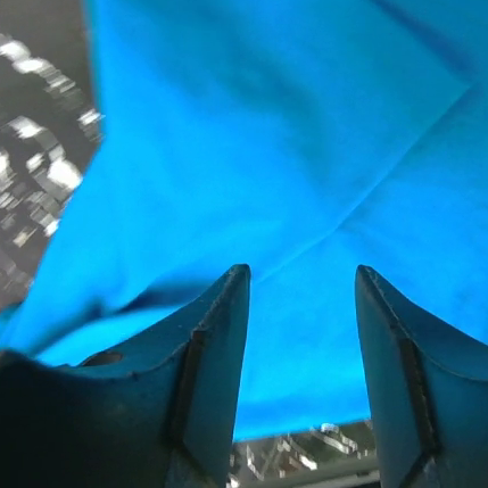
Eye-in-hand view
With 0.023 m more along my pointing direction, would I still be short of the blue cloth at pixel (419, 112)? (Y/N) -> Y
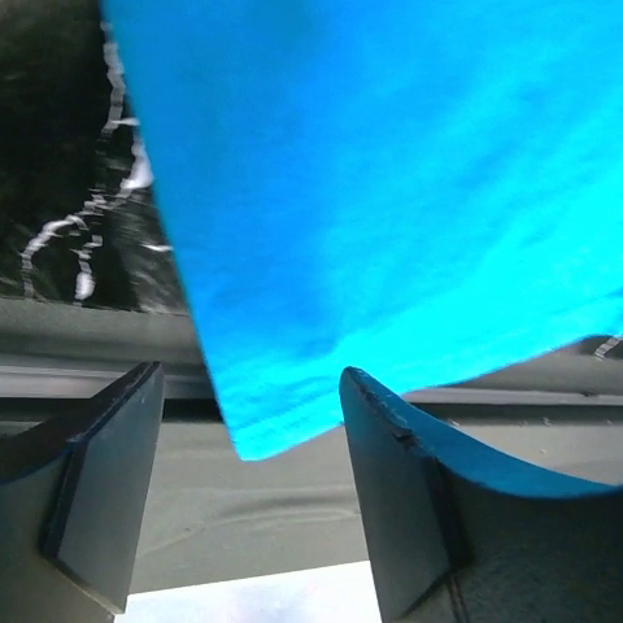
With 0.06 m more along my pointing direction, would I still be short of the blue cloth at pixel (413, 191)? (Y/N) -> N
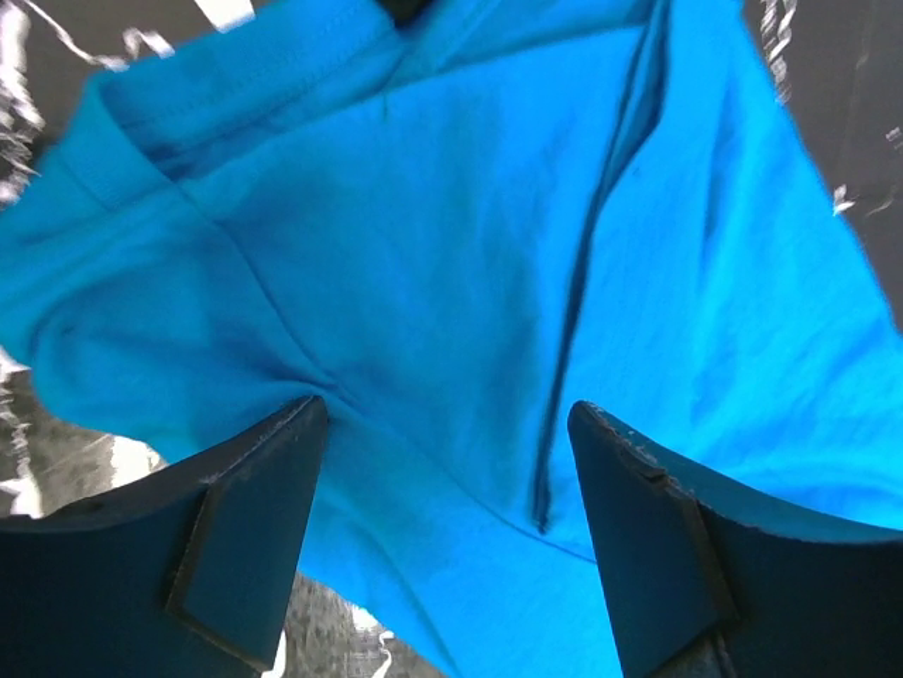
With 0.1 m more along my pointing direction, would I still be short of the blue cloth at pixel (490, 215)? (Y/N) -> N
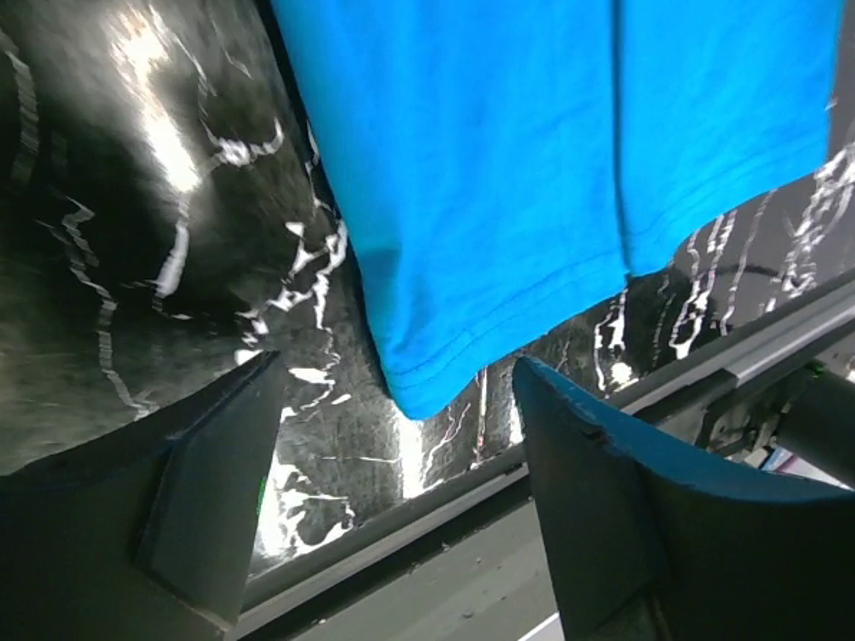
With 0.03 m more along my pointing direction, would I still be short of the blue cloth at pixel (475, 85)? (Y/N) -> Y
